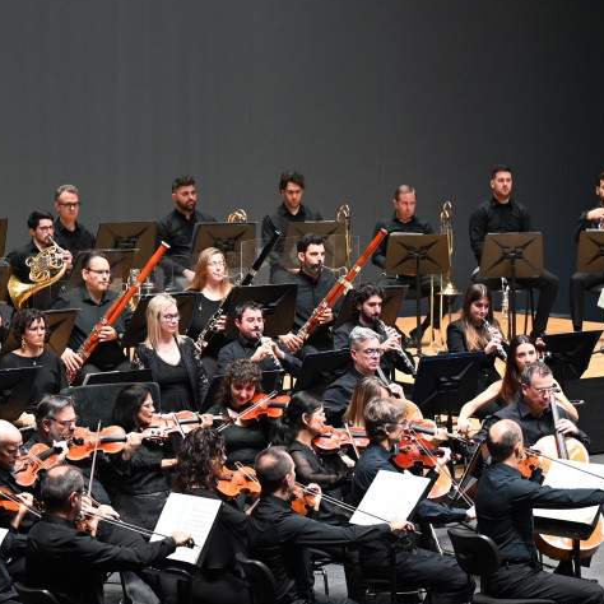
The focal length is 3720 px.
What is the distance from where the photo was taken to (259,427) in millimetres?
18166

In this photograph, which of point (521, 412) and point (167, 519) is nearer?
point (167, 519)

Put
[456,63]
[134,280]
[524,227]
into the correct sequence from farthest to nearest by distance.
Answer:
[456,63] > [524,227] > [134,280]

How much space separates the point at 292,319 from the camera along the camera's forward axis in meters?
20.6

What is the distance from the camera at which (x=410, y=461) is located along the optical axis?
15.7 metres

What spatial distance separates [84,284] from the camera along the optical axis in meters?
21.2

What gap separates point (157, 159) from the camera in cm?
2879

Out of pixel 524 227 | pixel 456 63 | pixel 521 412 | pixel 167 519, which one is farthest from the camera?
pixel 456 63

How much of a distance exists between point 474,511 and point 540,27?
17621 millimetres

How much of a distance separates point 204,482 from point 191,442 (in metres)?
0.17

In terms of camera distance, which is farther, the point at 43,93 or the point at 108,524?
the point at 43,93

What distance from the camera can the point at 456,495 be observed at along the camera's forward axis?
54.0 ft

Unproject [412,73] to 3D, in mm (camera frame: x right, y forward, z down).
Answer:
(926, 31336, -1923)

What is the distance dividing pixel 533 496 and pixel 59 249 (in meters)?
8.27

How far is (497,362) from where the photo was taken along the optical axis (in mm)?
21528

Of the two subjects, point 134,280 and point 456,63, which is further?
point 456,63

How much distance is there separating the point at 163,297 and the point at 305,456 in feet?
11.2

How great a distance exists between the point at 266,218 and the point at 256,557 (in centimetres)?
1120

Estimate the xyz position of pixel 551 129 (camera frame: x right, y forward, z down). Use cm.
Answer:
(219, 3281, -152)

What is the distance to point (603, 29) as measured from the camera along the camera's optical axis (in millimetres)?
32931

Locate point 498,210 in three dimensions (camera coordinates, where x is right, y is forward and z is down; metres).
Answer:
(1.41, 26.76, -0.65)

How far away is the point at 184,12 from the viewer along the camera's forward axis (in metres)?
28.8

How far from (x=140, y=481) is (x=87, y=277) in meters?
3.82
